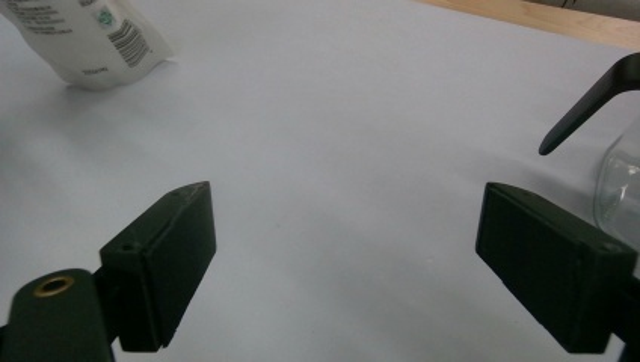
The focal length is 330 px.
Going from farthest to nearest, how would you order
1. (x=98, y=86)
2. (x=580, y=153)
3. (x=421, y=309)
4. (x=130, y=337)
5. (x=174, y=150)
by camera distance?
(x=98, y=86), (x=174, y=150), (x=580, y=153), (x=421, y=309), (x=130, y=337)

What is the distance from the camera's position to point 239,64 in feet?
0.916

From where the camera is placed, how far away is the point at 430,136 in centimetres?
21.3

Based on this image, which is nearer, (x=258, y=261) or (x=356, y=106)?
(x=258, y=261)

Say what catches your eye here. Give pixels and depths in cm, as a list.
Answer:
- pouch (97, 35): 23.8 cm

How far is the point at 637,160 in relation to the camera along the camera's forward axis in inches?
7.36

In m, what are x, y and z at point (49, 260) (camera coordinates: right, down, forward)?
(-0.157, 0.046, 0.189)

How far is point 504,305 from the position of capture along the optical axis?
0.151 m

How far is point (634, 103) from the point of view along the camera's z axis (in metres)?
0.212

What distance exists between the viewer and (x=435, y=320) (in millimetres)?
150

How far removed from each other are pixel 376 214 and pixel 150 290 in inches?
5.38

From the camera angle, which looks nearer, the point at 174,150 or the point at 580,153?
the point at 580,153

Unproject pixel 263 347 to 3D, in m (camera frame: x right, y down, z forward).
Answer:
(-0.026, 0.077, 0.151)

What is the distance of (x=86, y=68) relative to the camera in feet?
0.838

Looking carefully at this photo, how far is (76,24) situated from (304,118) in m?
0.172

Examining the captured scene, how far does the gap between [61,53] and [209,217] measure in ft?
0.809

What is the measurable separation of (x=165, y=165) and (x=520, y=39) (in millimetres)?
287

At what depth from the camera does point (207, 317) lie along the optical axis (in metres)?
0.161
